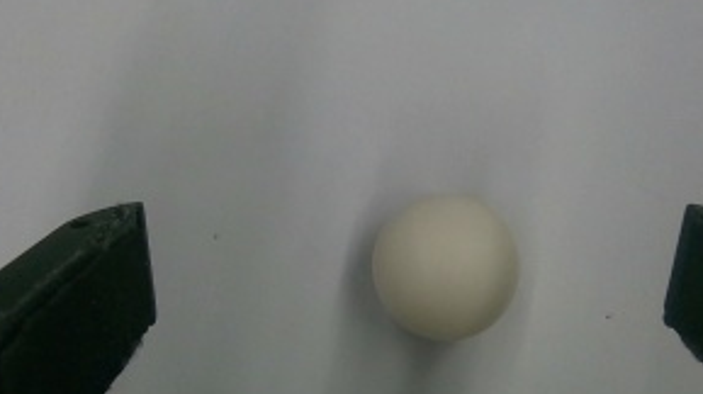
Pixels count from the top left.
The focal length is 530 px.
In the real world, how wide is the white ball?
[A] 2 cm
[B] 4 cm
[B]
